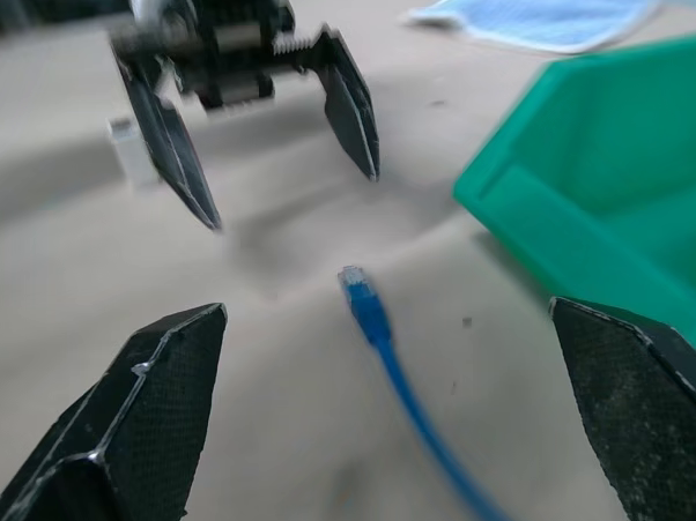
[request] If I drew a straight line from the spot at 361,393 to the spot at 468,183, how long would it be in cm? Digits only.
[reply] 8.9
[request] depth from camera for the spot at 405,206
Answer in cm. Digits only.
[reply] 23.7
[request] Based on this photo, what's the distance between the spot at 467,231 and the spot at 405,206 in cm? Digits only.
[reply] 3.6
[request] Determine whether the spot at 361,393 is positioned farther from the camera than the spot at 158,324. Answer yes or no.
[reply] yes
[request] depth from camera for the spot at 592,419
Answer in cm. Digits only.
[reply] 8.4
[request] For the spot at 468,183 and the spot at 467,231, which is farther from the camera?
[reply] spot at 467,231
[request] What's the spatial distance between the spot at 158,324 and the spot at 592,419 in cm? Digits only.
[reply] 8.2
